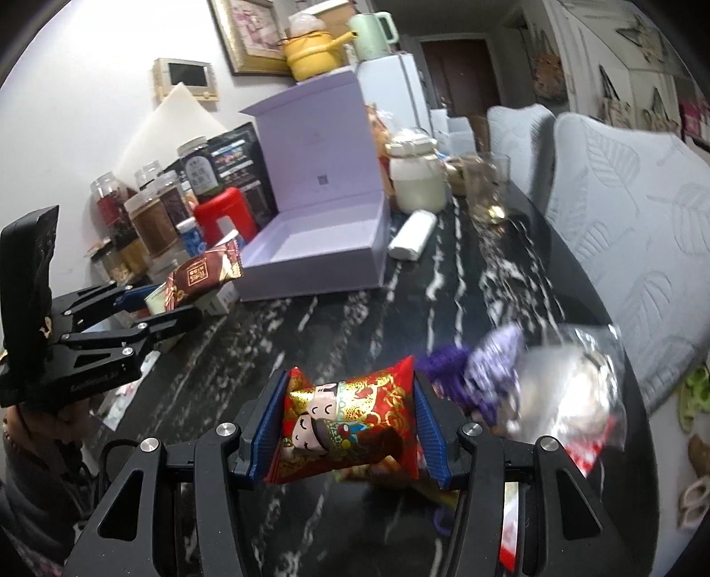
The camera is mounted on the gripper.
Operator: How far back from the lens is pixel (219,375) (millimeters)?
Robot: 288 mm
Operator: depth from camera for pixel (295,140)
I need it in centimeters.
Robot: 45.0 cm
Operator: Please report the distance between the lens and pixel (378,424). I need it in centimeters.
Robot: 9.4 cm
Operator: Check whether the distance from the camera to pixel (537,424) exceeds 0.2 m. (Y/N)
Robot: N
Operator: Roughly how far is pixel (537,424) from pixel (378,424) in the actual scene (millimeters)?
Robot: 120 mm
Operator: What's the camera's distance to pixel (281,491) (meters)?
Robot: 0.169 m
